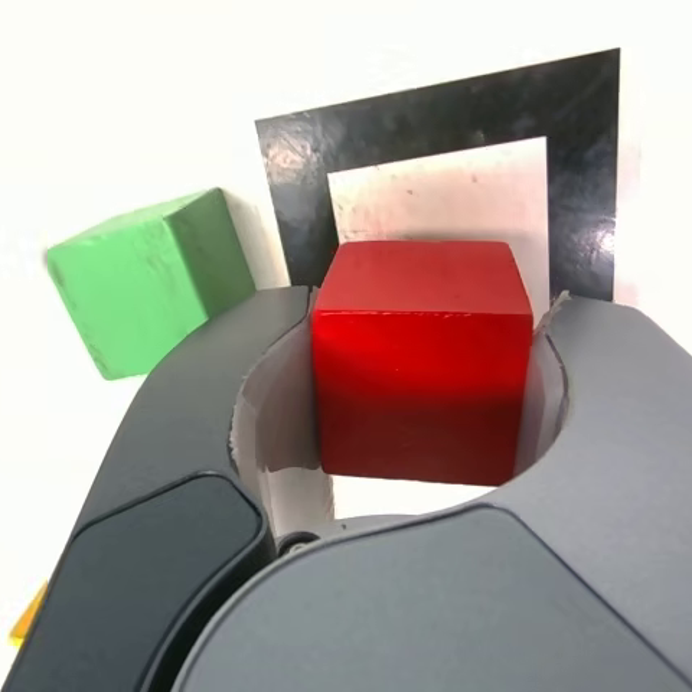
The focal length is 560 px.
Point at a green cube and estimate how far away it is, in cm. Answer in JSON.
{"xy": [143, 277], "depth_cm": 14.5}
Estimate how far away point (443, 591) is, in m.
0.055
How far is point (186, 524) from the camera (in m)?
0.069
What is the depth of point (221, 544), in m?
0.066
